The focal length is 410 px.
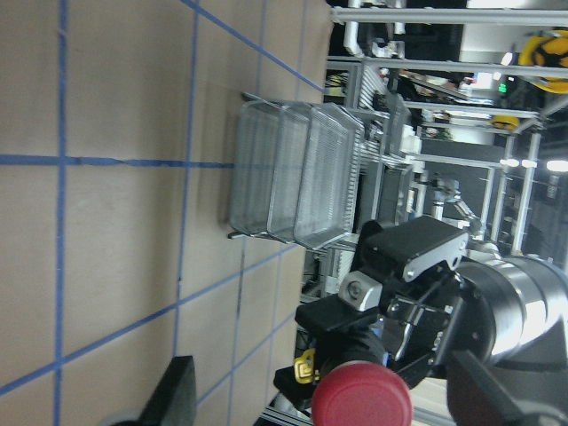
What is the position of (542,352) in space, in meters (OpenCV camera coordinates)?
(0.223, 0.120, 0.357)

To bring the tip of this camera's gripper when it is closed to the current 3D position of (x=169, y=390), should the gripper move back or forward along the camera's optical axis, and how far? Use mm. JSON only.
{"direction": "back", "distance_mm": 40}

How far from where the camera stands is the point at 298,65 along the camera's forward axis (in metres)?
0.82

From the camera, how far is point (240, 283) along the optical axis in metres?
0.80

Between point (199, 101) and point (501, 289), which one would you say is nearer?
point (501, 289)

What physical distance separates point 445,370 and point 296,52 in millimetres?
673

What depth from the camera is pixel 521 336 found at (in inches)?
12.34

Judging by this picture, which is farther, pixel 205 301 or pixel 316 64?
pixel 316 64

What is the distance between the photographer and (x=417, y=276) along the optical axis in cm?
27.9

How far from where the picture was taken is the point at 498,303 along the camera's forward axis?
11.67 inches

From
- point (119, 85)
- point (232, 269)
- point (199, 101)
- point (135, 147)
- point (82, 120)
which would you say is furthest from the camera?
point (232, 269)

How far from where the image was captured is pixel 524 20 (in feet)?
2.85

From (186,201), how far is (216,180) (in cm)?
7.3

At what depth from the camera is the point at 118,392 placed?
1.858ft

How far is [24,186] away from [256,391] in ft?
2.43

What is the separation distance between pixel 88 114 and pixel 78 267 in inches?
6.80

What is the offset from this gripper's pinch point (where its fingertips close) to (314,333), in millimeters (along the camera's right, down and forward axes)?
(6, 19, 106)

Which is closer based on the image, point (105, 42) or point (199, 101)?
point (105, 42)

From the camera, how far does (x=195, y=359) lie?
714 mm

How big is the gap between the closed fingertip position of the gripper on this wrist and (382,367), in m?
0.09

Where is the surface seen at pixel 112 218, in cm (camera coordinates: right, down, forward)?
(-21.0, 0.5, 49.8)

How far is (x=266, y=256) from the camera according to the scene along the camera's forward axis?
86.7 centimetres

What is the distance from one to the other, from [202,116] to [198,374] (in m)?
0.45

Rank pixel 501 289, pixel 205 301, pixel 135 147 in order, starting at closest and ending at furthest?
1. pixel 501 289
2. pixel 135 147
3. pixel 205 301

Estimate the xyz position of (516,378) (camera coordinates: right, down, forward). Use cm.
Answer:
(20.4, 14.5, 36.3)

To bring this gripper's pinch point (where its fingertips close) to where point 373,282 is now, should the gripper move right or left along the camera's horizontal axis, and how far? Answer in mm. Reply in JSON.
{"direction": "right", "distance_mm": 44}

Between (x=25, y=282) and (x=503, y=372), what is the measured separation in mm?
468
